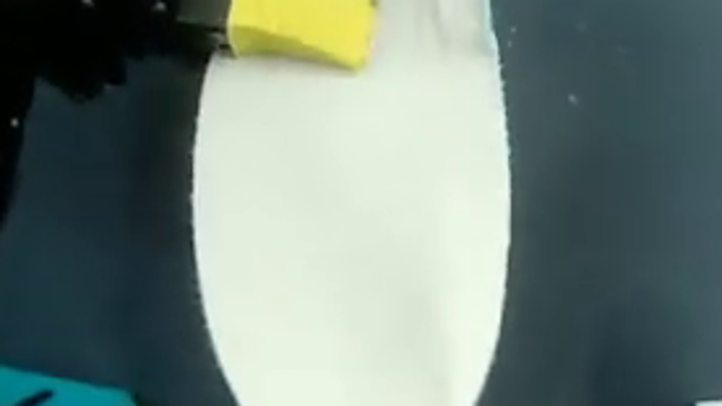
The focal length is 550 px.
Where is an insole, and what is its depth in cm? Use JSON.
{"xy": [358, 147], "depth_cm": 13.9}
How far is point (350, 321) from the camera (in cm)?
14.0
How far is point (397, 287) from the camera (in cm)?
14.0
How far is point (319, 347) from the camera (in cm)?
14.0
